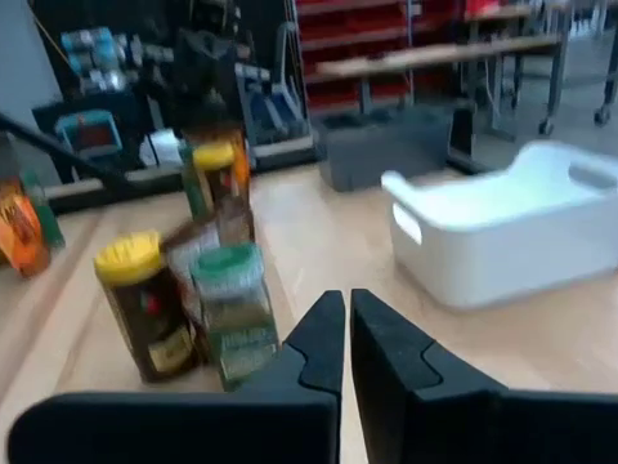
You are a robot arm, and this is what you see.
Input: what side of the brown packet at [220, 230] is the gripper on, horizontally speaking, in this image?
Output: right
Input: Moving forward 30 centimetres, would the gripper's fingertips stop short of the yellow-lidded jar at [140, 285]?
Output: no
Input: Identify the direction, left or right, in which the yellow-lidded jar at [140, 285] must move to be horizontally centred in the picture.
Output: right
Input: Which sideways direction should the gripper take to line up with the green-lidded jar at [227, 271]?
Output: left
Input: Would advancing the gripper 10 centimetres along its pointing direction leave the fingertips short of the point level with the brown packet at [220, 230]?
Output: yes
